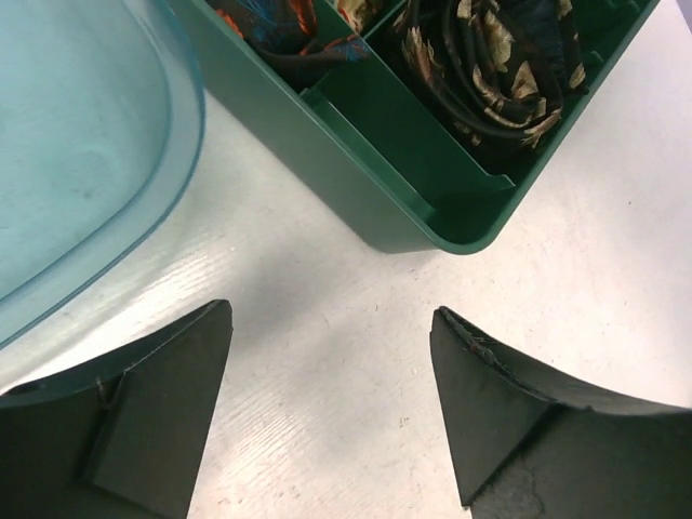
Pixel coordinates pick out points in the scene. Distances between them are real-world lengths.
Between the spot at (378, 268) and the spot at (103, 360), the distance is 8 inches.
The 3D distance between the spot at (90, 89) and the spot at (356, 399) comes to 9 inches.
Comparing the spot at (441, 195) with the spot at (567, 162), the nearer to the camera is the spot at (441, 195).
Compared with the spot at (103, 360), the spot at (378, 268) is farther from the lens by 8 inches.
